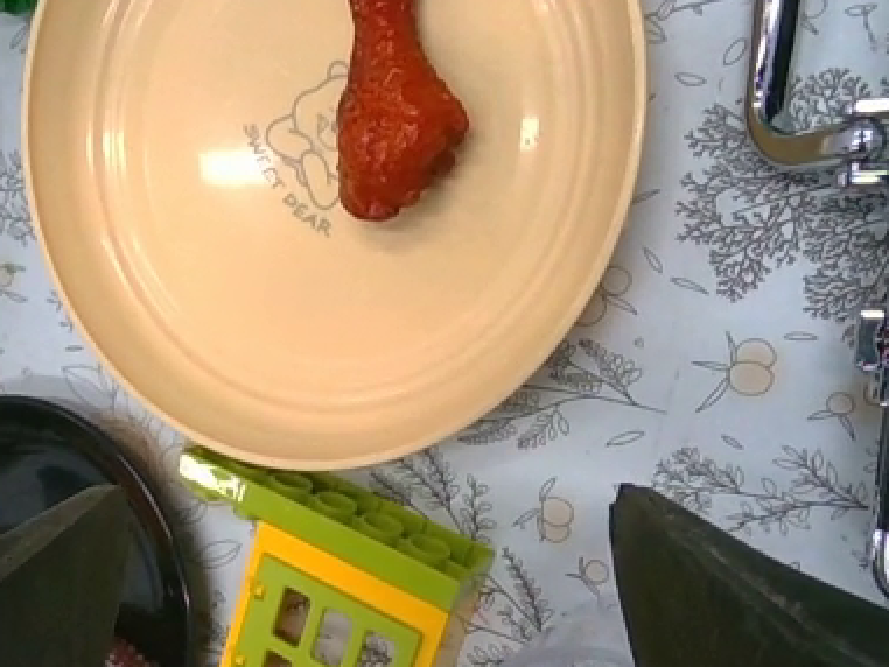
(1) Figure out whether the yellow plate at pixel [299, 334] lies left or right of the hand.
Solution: left
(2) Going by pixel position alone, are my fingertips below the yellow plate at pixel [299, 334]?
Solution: yes
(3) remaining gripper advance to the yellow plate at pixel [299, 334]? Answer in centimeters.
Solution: roughly 12 cm
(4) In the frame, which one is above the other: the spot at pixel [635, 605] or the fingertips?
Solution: the fingertips
